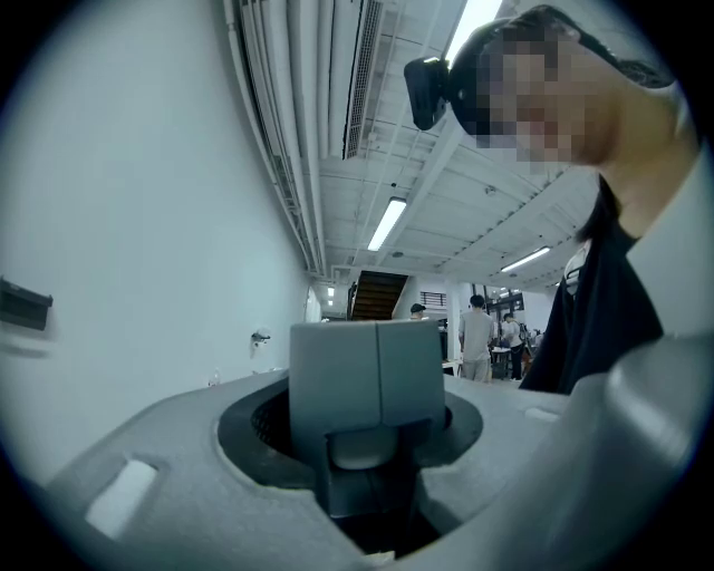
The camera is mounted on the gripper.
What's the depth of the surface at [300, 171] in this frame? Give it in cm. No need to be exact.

about 135 cm

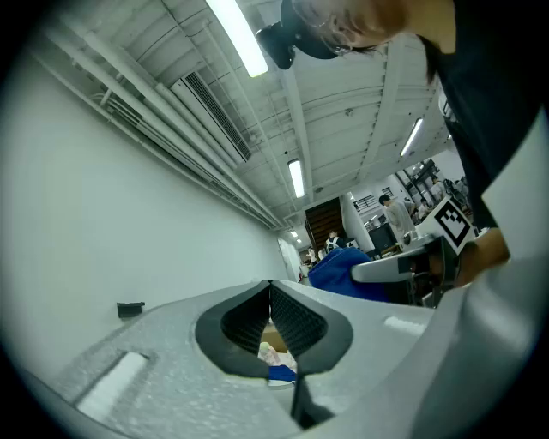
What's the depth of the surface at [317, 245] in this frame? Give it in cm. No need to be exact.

about 446 cm

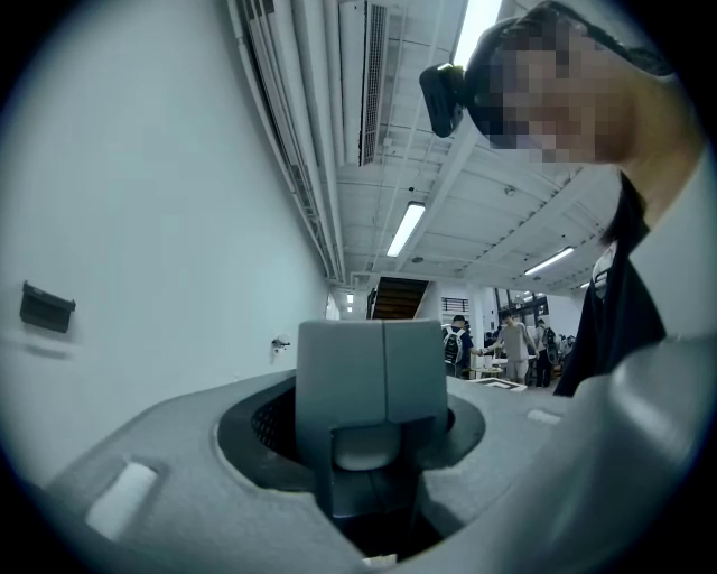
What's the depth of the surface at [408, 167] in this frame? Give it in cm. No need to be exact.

about 153 cm

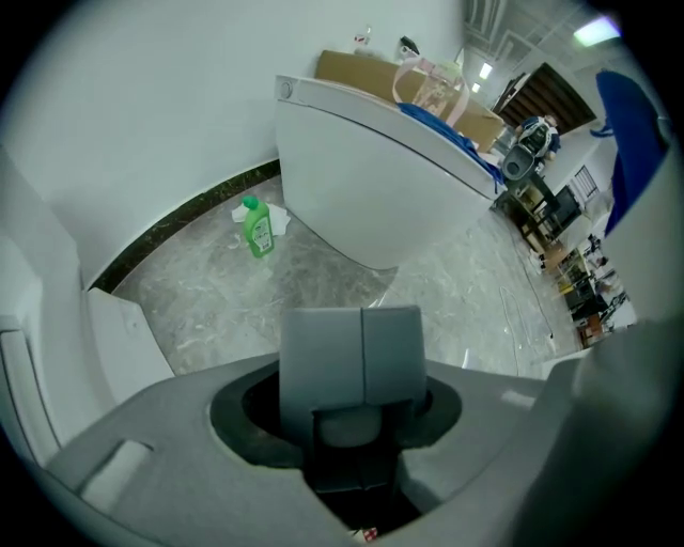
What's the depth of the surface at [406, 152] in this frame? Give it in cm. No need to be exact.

about 26 cm

